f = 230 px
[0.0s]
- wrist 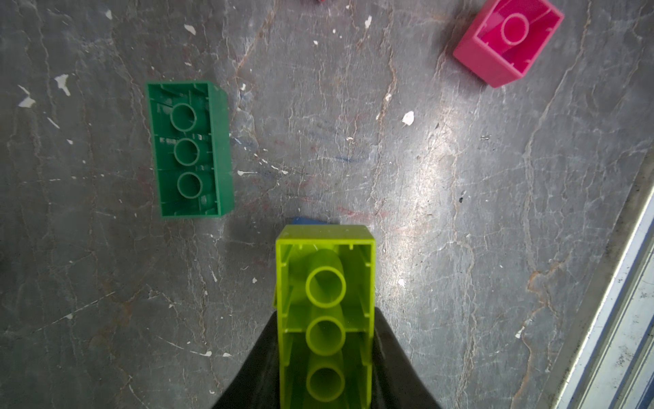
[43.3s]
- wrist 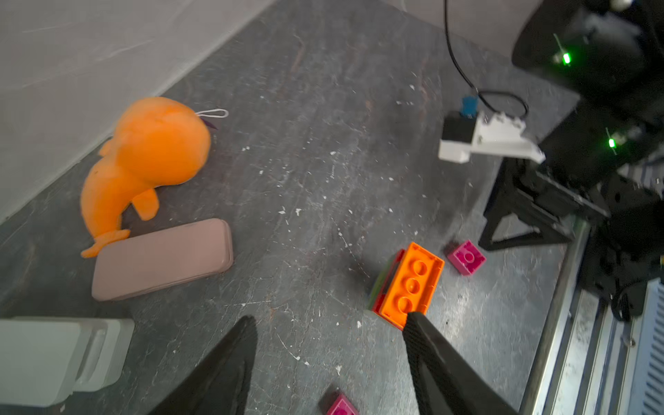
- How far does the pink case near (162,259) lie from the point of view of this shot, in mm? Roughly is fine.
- It's 295 millimeters away.
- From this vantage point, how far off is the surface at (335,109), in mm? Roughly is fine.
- 424 millimeters or so.
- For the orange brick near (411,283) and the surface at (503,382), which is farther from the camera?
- The farther one is the surface at (503,382).
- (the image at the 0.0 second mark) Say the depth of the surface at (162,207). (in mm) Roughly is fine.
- The depth is 118 millimeters.
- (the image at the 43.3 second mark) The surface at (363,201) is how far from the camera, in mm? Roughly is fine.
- It's about 358 millimeters away.
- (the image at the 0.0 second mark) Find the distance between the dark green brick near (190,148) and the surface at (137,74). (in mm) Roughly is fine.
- Somewhere around 57 millimeters.
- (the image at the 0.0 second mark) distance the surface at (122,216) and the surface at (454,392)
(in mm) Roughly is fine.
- Approximately 248 millimeters.
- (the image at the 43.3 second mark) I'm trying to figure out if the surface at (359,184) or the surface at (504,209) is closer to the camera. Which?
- The surface at (504,209) is in front.
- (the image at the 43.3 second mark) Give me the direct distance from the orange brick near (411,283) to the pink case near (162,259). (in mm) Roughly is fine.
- Around 299 millimeters, point to point.
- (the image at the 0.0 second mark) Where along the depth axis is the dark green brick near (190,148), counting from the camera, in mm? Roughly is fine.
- It's roughly 120 millimeters from the lens.
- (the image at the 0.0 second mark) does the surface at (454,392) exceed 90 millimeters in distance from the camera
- yes
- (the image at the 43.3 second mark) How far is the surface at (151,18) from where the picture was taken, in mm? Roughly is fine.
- Estimated at 393 millimeters.
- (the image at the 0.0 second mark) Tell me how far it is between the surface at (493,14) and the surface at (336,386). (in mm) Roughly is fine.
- Straight line: 170 millimeters.
